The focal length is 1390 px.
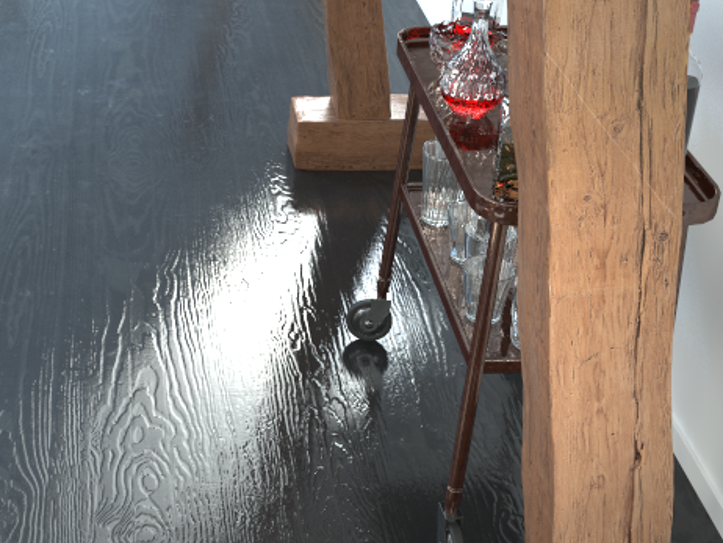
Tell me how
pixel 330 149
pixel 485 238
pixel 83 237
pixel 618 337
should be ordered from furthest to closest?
pixel 330 149 > pixel 83 237 > pixel 485 238 > pixel 618 337

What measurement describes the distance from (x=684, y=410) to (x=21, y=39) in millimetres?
2632

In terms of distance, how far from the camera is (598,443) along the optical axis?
5.63 feet

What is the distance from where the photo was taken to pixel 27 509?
253 centimetres

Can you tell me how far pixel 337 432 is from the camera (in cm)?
282

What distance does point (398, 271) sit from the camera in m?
3.39

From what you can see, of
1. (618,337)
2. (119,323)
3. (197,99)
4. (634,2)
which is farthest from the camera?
(197,99)

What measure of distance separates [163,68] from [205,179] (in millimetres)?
783

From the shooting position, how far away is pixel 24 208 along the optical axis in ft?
11.5

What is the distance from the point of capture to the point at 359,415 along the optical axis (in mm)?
2876

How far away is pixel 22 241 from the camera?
336 cm

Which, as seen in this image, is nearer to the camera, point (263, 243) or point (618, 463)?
point (618, 463)

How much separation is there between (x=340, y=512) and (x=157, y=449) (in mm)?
387

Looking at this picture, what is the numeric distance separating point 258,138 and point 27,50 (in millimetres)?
967

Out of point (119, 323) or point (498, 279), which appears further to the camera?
point (119, 323)

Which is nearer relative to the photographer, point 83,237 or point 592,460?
point 592,460

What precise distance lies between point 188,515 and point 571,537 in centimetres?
97

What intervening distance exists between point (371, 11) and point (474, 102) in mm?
1282

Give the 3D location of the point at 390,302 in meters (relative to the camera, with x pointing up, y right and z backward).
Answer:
(-0.07, 0.06, -3.05)

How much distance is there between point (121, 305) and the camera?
3.15 metres

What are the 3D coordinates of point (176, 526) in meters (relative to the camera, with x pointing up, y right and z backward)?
(-0.47, -0.34, -2.54)

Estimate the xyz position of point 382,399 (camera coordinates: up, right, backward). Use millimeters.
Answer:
(-266, 41, -2929)

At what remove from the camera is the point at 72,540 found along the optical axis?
8.12 feet
